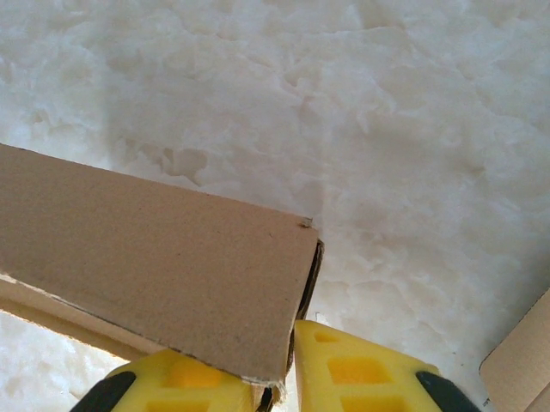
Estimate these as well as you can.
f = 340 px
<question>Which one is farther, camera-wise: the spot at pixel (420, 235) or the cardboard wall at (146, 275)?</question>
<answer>The spot at pixel (420, 235).</answer>
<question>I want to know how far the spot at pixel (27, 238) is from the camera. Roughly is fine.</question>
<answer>3 inches.</answer>
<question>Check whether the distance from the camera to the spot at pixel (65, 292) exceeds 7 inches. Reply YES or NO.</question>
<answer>NO.</answer>
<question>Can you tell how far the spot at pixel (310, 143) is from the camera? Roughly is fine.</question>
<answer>10 inches.</answer>
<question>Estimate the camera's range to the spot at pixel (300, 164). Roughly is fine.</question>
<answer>10 inches.</answer>
